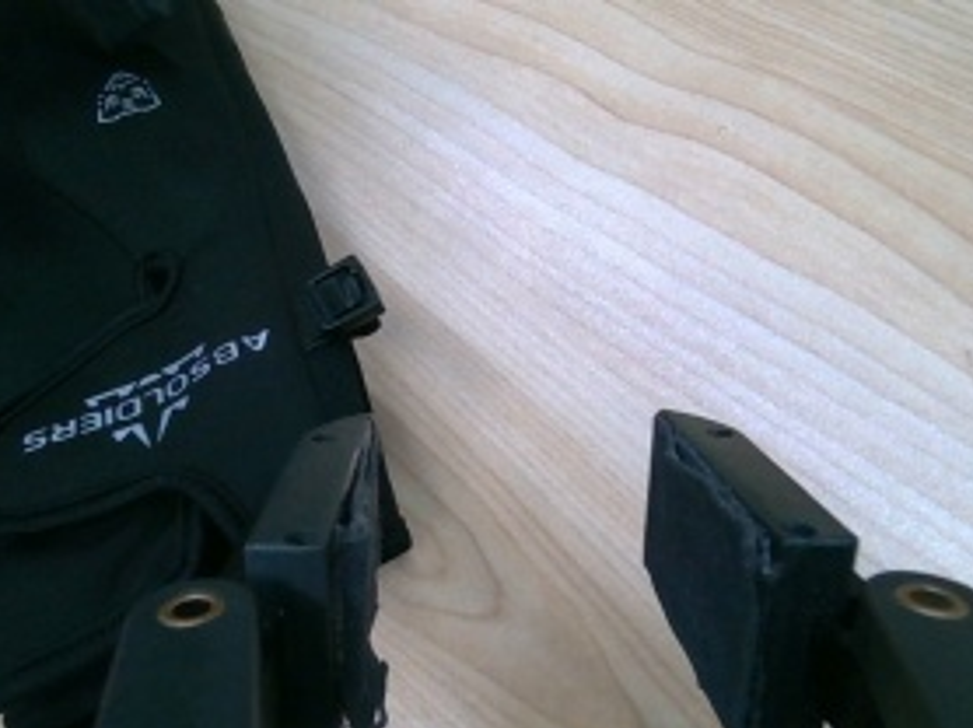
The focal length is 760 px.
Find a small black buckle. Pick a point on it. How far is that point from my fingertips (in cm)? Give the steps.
Where the fingertips would meet: pixel (510, 464), depth ~ 11.2 cm
Small black buckle: pixel (344, 306), depth ~ 15.1 cm
Ahead = object depth - fingertip depth = 15.1 - 11.2 = 3.9 cm
Right of the fingertips ~ -3.0 cm
Down from the fingertips ~ -2.9 cm
Straight-line distance = sqrt(ahead**2 + right**2 + down**2) = sqrt(3.9**2 + (-3.0)**2 + (-2.9)**2) = 5.7 cm
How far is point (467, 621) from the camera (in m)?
0.152
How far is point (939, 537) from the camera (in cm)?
14.4
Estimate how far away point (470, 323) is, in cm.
17.5
